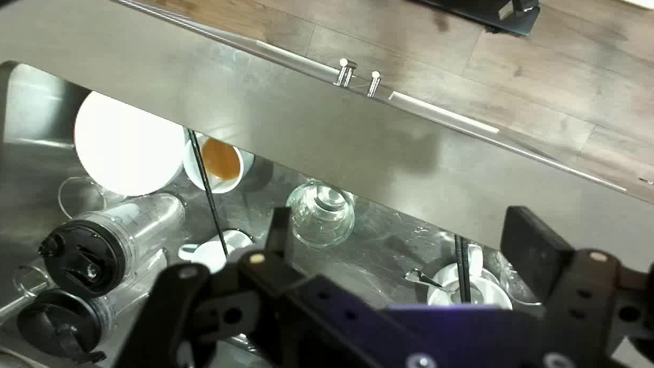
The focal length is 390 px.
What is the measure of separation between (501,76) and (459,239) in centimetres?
89.4

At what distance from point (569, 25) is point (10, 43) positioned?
4.236 ft

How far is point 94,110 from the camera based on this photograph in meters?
0.551

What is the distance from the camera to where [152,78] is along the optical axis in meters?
0.403

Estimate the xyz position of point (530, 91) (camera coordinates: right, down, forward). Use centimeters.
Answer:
(62.0, -28.2, 118.8)

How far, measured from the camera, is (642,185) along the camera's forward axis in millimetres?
1199

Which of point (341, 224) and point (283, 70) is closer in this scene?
point (283, 70)

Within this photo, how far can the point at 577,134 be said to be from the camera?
119.6 centimetres

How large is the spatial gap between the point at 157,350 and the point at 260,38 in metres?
1.333

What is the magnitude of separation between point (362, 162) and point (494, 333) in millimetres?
304

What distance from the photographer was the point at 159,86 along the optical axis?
1.324ft

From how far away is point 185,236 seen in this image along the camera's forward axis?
0.659 m

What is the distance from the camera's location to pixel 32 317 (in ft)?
1.593

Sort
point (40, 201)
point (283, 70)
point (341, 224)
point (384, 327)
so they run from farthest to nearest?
1. point (40, 201)
2. point (341, 224)
3. point (283, 70)
4. point (384, 327)

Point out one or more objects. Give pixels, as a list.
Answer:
- glass (321,214)

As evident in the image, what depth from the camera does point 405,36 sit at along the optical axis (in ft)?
3.986

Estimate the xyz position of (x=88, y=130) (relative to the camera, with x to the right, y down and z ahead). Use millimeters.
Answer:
(-338, -77, 554)

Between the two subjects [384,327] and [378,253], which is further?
[378,253]
